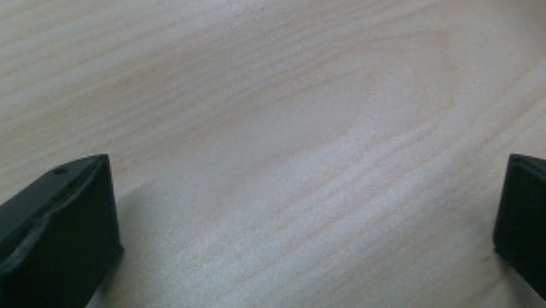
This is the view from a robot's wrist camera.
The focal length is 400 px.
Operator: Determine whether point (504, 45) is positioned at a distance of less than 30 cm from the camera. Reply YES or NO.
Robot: YES
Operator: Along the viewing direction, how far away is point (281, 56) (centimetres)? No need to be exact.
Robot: 12
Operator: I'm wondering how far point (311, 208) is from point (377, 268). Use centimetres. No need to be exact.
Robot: 2
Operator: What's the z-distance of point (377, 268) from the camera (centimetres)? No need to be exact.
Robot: 10
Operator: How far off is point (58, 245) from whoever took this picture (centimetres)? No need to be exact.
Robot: 7
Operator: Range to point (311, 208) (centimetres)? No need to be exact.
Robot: 11
